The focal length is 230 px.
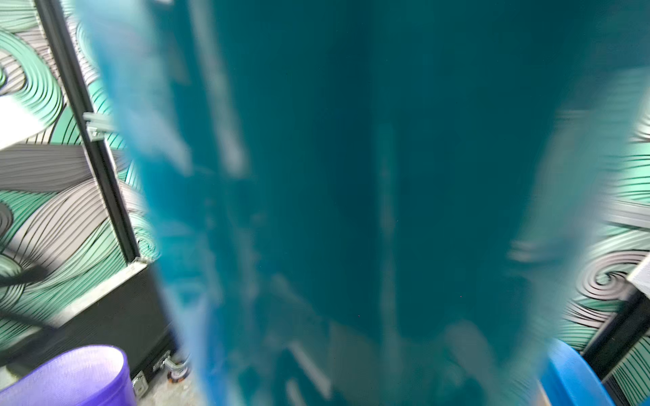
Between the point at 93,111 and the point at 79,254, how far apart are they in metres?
0.355

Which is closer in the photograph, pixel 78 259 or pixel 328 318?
pixel 328 318

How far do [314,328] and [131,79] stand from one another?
14.9 centimetres

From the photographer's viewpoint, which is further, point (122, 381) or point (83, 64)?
point (83, 64)

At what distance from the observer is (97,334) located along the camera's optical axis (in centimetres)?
41.6

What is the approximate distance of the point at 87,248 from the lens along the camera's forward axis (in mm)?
616

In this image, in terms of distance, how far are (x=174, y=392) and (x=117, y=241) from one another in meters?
0.488

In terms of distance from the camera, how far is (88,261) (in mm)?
623

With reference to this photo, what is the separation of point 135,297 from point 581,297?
2.993 ft

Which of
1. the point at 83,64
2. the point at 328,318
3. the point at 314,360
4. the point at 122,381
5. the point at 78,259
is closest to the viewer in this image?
the point at 314,360

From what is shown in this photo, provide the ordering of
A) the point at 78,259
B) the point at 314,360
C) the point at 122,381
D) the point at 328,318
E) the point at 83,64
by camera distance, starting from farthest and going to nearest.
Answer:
the point at 78,259
the point at 83,64
the point at 122,381
the point at 328,318
the point at 314,360

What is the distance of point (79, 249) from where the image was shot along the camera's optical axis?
60.0cm

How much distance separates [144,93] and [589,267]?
0.676 meters

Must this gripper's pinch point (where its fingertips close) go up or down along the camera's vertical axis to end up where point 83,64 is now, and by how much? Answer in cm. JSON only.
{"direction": "up", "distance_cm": 32.7}

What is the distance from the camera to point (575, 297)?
44.6cm

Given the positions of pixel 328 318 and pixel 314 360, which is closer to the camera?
pixel 314 360

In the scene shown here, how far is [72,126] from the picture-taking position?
531mm

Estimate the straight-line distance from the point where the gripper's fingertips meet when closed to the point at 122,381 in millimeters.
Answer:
244

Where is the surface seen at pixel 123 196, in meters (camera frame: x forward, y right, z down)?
(0.627, -0.572, -0.013)

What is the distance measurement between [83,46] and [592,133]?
791mm

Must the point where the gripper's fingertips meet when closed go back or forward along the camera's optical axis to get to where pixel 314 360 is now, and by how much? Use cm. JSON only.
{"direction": "back", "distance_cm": 2.5}

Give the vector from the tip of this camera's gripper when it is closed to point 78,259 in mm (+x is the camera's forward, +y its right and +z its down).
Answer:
(508, -668, 95)

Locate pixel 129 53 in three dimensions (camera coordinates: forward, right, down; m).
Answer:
(0.117, -0.103, -0.070)

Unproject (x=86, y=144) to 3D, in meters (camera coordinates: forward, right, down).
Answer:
(0.552, -0.593, -0.128)

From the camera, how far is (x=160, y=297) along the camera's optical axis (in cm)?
49.8

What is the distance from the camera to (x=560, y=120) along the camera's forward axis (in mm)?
80

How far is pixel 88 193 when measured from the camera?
1.927 feet
